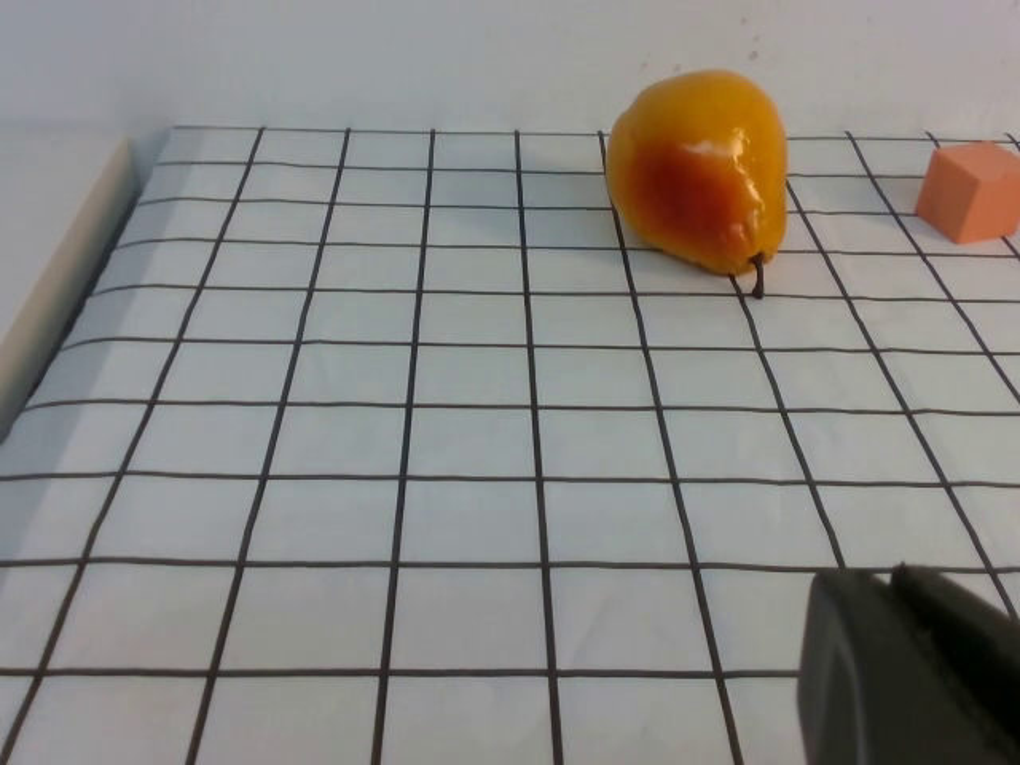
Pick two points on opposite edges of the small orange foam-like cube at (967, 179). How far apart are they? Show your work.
True size ≈ 5.0 cm
Edge pixels: (967, 144), (967, 243)
Size in pixels = 243 − 144 = 99 px
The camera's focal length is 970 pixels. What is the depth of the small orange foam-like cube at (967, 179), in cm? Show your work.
Distance = focal length × true size ÷ size in pixels = 970 × 5.0 ÷ 99 = 49.0 cm
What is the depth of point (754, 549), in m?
0.331
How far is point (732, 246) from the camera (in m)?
0.440
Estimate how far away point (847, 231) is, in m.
0.503
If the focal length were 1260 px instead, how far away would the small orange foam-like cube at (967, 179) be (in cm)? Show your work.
Distance = focal length × true size ÷ size in pixels = 1260 × 5.0 ÷ 99 = 63.6 cm
